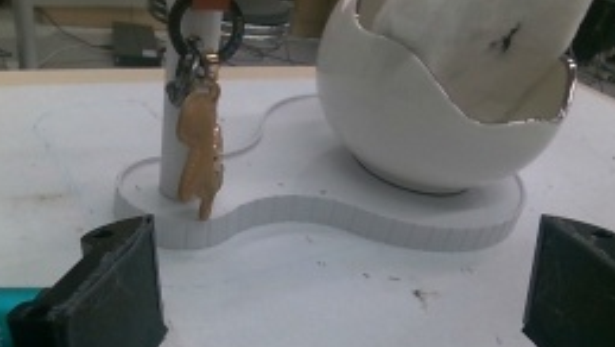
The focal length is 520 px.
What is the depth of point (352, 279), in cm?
23.5
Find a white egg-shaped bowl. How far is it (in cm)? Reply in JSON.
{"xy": [438, 153], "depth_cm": 24.5}
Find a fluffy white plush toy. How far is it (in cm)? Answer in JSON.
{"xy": [485, 13], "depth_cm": 23.2}
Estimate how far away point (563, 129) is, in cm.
47.8
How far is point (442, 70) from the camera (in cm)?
25.3
